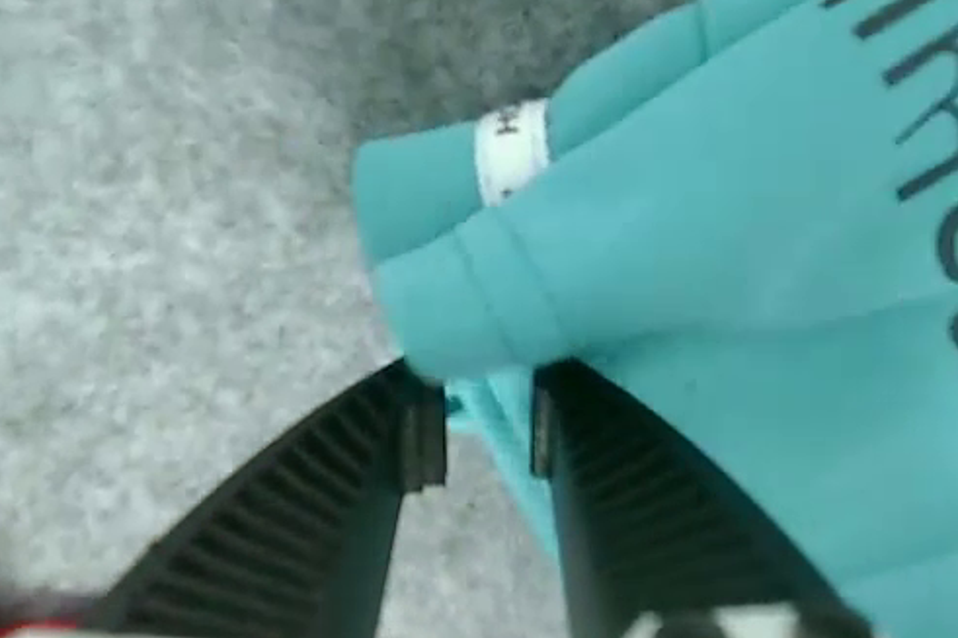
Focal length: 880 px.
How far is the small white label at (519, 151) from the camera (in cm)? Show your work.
Actual size ≈ 1.0 cm
Edge pixels: (474, 153), (546, 151)
Size in pixels = sqrt((546 - 474)^2 + (153 - 151)^2) = 72 px
Distance from the camera = focal length * actual size / size in pixels = 880 * 1.0 / 72 = 12.2 cm
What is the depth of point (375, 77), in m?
0.131
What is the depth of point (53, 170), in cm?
13.5
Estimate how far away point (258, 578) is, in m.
0.086
